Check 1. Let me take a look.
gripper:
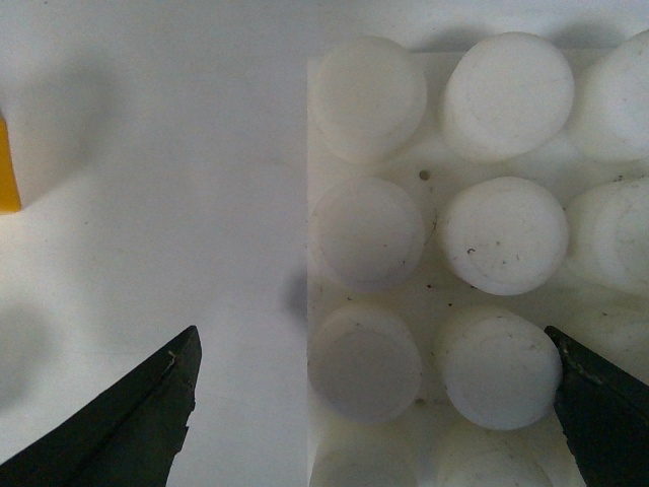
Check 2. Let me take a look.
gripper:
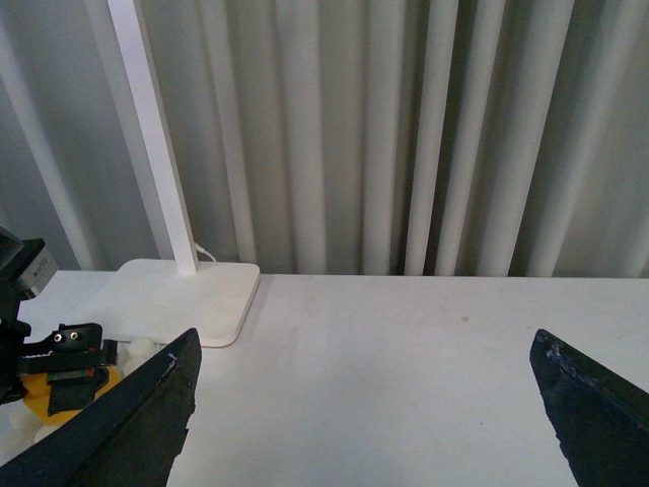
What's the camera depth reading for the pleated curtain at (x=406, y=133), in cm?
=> 54.3 centimeters.
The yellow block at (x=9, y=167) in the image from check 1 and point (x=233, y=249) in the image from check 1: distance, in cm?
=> 8.4 centimeters.
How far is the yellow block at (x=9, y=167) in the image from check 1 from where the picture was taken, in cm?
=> 13.5 centimeters.
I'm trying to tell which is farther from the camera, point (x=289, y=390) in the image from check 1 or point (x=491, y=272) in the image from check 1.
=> Point (x=289, y=390) in the image from check 1.
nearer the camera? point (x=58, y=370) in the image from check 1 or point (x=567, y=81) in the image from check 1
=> Point (x=567, y=81) in the image from check 1.
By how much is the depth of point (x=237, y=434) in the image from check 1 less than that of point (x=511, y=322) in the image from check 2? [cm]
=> 38.2 centimeters.
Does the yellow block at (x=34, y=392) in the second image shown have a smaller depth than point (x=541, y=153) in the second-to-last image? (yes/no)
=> No.
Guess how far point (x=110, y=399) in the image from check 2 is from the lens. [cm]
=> 7.3 centimeters.
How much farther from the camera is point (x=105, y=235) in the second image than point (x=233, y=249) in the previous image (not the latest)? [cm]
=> 56.1 centimeters.
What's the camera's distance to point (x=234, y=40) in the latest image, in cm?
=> 50.1 centimeters.
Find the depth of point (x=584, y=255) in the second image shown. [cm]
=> 63.0 centimeters.
